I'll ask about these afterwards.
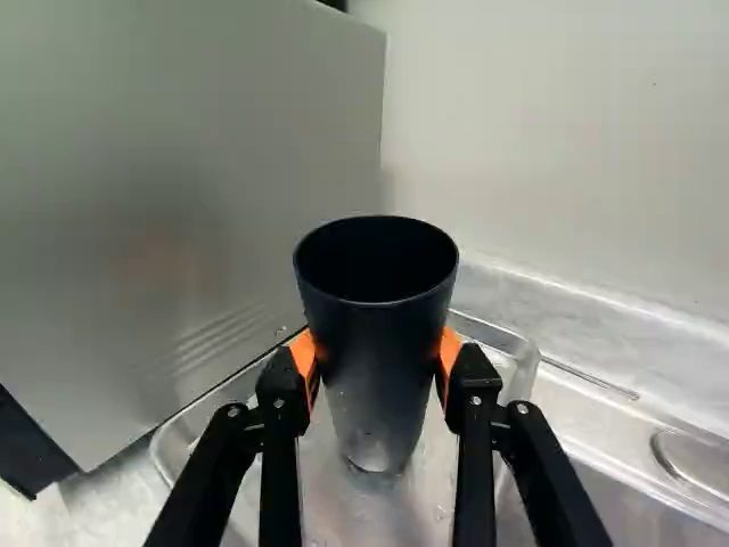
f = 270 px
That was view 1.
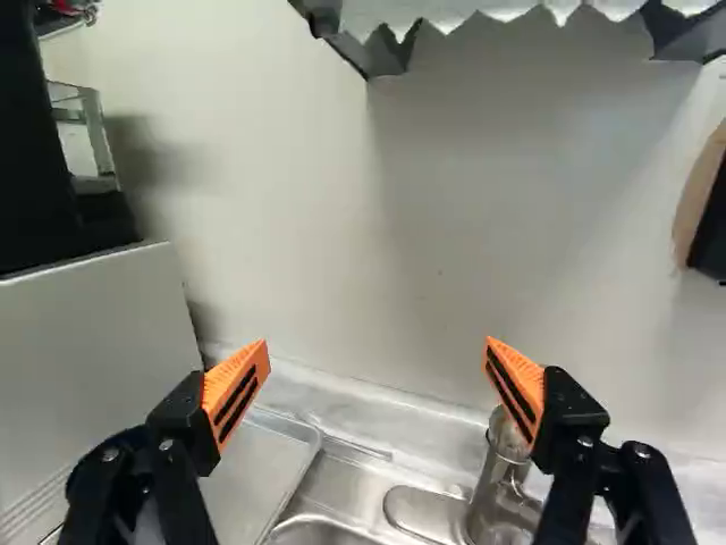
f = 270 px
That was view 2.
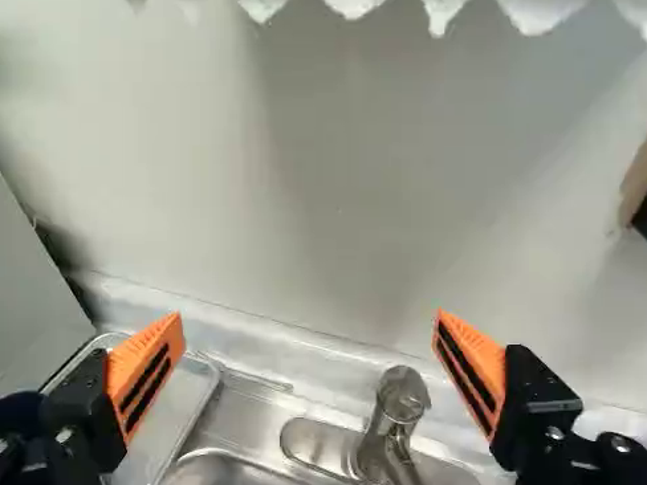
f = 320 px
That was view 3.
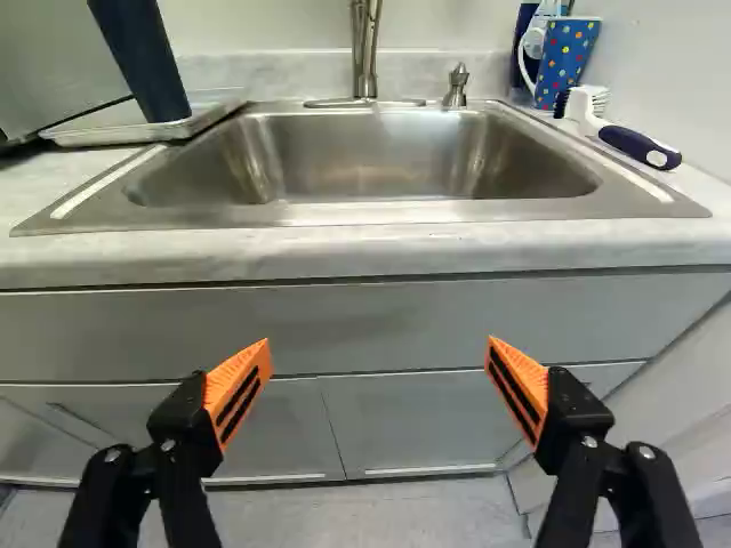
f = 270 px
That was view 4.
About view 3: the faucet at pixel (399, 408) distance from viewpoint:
30.7 cm
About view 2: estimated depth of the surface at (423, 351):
40.1 cm
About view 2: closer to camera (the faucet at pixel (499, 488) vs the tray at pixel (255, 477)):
the faucet
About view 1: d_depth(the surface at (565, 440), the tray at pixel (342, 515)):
5.5 cm
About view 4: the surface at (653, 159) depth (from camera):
31.7 cm
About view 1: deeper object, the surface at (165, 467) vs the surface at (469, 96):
the surface at (469, 96)
